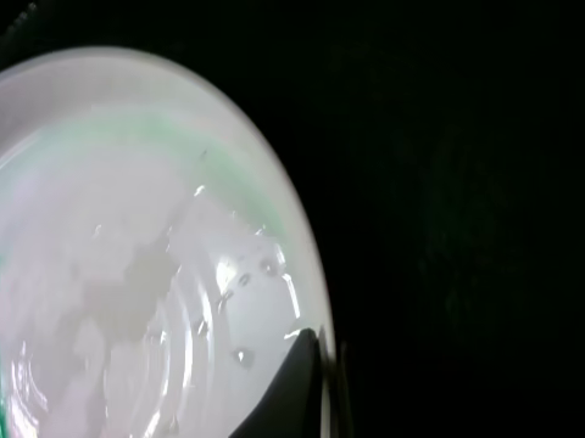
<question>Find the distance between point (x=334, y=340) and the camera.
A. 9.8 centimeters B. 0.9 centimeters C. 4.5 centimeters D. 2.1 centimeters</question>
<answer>A</answer>
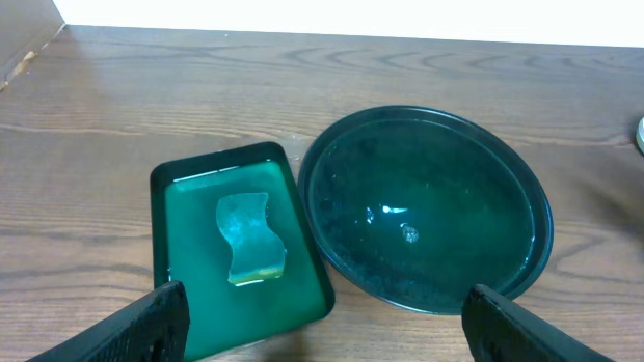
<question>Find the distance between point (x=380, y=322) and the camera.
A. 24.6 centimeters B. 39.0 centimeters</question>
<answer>B</answer>
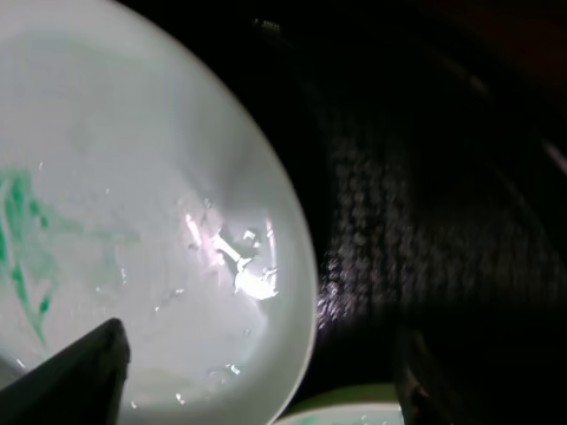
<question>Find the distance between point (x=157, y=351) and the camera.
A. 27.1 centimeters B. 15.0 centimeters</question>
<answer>B</answer>
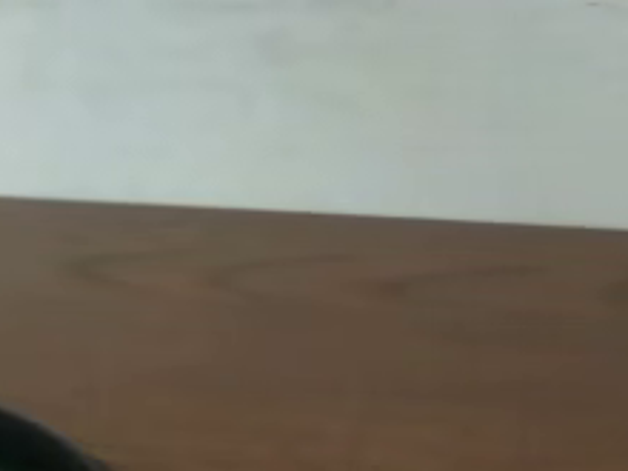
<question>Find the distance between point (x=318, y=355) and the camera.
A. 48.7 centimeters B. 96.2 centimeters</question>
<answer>A</answer>
